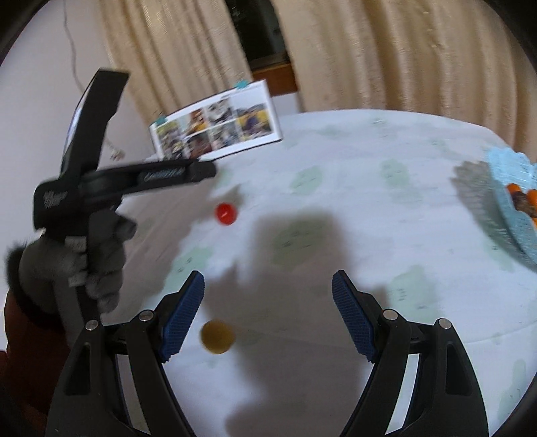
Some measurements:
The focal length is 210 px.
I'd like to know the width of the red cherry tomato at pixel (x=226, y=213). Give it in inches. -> approximately 1.1 inches
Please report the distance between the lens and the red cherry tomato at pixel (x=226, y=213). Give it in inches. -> approximately 9.4 inches
